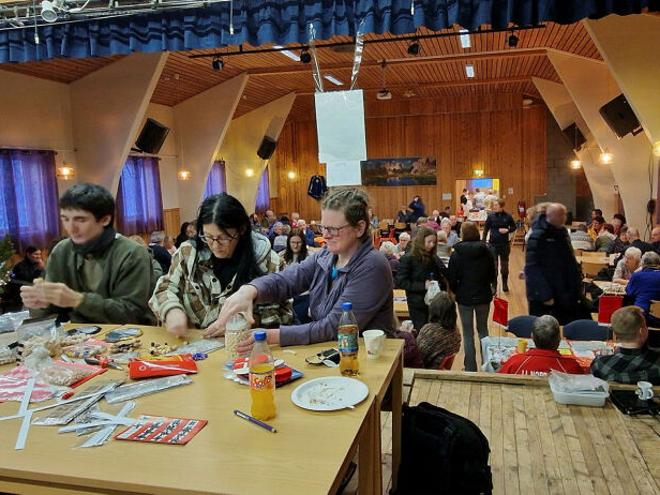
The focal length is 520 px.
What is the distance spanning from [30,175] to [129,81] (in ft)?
7.40

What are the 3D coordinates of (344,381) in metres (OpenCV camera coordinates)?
(0.05, 0.42, 1.61)

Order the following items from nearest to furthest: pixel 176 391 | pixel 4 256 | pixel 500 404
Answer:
pixel 176 391 < pixel 500 404 < pixel 4 256

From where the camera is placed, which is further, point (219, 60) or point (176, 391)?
point (219, 60)

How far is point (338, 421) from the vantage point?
140 cm

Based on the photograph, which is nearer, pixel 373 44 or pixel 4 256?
pixel 4 256

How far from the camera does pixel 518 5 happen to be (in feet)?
8.85

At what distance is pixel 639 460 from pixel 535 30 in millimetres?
7780

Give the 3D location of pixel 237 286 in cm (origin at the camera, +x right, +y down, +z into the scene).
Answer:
(-45, 19, 252)

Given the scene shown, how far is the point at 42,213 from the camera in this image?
9094 mm

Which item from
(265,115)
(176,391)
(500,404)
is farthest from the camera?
(265,115)

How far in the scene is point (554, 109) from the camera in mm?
13007

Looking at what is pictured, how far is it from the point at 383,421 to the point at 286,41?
7.39 ft

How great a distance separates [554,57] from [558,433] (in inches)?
360

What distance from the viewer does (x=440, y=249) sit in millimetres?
8143

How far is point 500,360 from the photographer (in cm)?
373

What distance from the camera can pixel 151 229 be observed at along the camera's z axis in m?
12.0

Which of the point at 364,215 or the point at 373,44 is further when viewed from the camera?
the point at 373,44

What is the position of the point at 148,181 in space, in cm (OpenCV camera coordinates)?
(-409, -149, 1184)

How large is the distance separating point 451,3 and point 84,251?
90.9 inches

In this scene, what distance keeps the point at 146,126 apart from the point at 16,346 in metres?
9.47

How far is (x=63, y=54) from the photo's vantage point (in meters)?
3.50

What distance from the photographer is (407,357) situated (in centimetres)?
276
